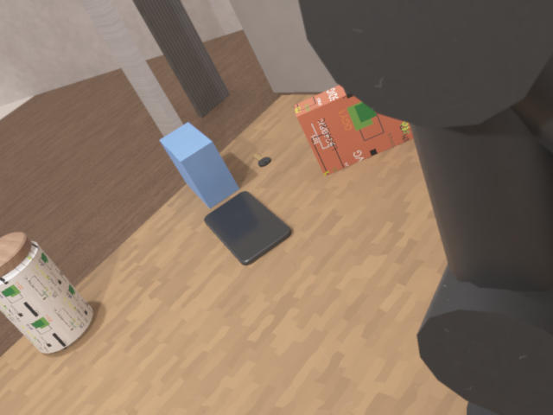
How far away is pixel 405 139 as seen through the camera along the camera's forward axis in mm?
854

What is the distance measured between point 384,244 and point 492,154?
1.446ft

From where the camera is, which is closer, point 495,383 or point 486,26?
point 486,26

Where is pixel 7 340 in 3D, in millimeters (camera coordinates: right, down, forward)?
(-1001, 494, 2427)

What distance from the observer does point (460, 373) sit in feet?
1.206

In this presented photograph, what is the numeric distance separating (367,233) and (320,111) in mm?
185

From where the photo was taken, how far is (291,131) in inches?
40.35

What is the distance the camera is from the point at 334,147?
852 mm

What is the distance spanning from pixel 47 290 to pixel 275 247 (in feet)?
0.909

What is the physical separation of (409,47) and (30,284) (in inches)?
25.32

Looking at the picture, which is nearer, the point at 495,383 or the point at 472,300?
the point at 472,300

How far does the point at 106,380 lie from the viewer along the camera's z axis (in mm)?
731

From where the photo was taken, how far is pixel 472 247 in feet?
1.037

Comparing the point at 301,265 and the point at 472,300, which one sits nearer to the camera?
the point at 472,300

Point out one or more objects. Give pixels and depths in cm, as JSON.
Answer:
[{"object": "box", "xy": [200, 164], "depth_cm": 90.8}, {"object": "jar", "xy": [31, 292], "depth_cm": 76.5}, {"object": "phone", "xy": [247, 227], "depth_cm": 84.0}]

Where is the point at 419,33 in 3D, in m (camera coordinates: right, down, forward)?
(0.053, -0.064, 0.231)

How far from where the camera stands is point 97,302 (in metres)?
0.871

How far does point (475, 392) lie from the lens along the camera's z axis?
374mm
